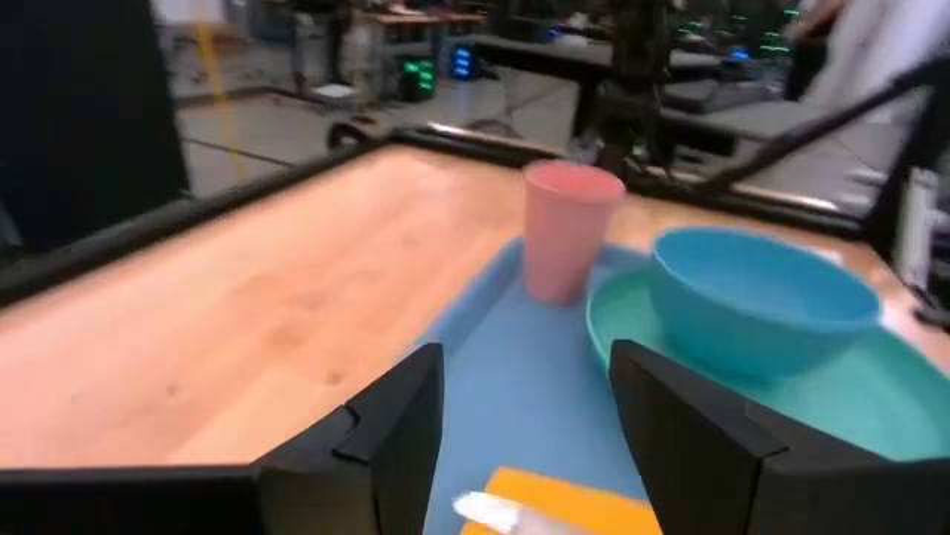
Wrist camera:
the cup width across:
0.07 m
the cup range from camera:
0.39 m
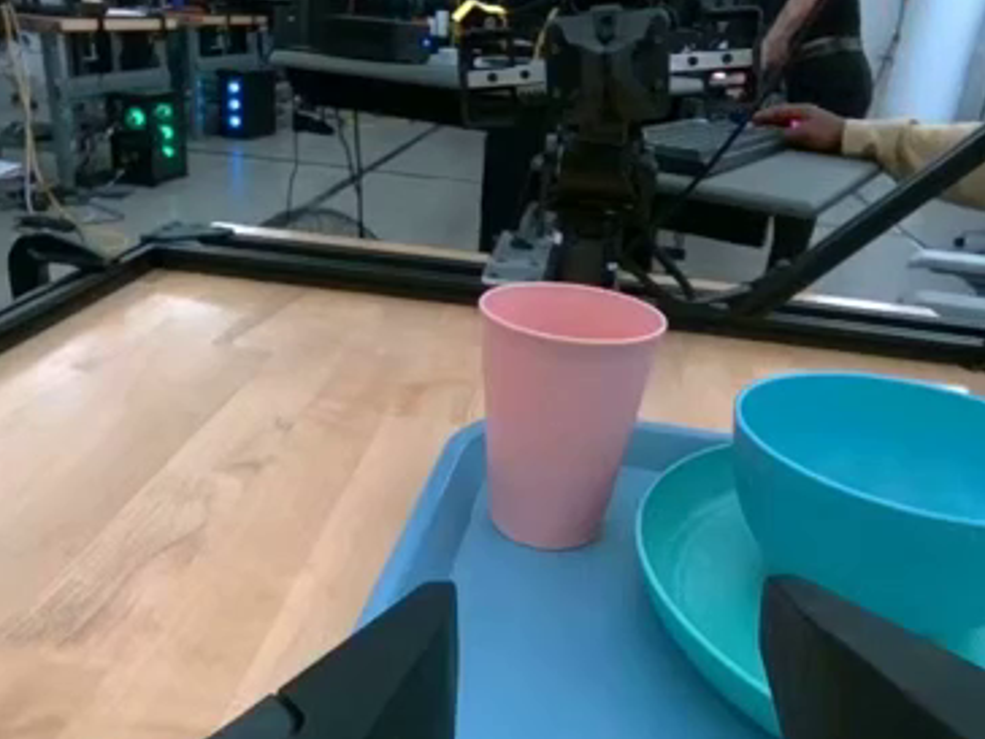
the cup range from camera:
0.38 m
